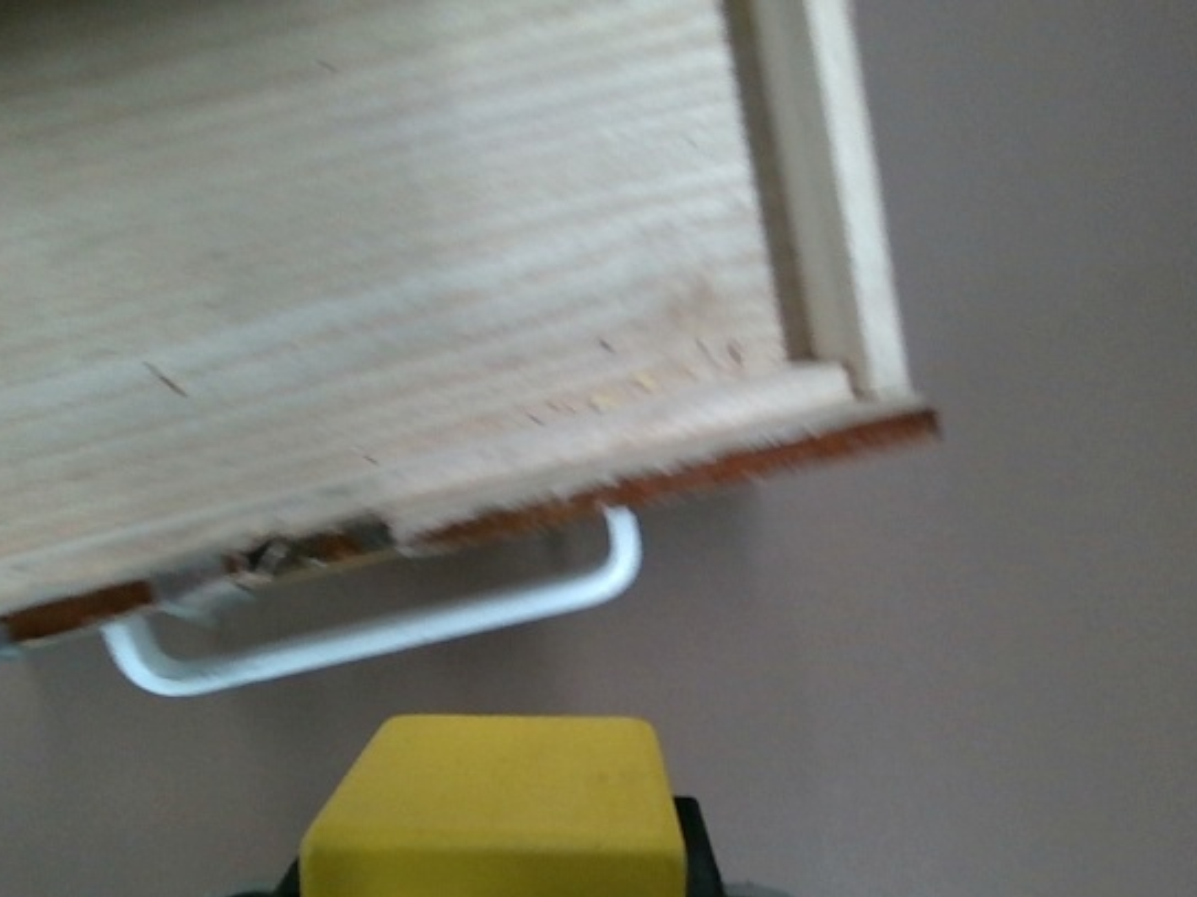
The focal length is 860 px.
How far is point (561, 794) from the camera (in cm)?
12.0
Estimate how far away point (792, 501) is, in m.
0.394
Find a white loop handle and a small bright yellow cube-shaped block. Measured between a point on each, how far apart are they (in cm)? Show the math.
White loop handle: pixel (173, 677), depth ≈ 26.1 cm
Small bright yellow cube-shaped block: pixel (492, 882), depth ≈ 10.8 cm
Offset across the image ≈ 11.4 cm
Depth offset = 26.1 − 10.8 = 15.3 cm
Straight-line distance = √(offset across the image² + depth offset²) = √(11.4² + 15.3²) = 19.1 cm
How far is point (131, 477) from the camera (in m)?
0.281
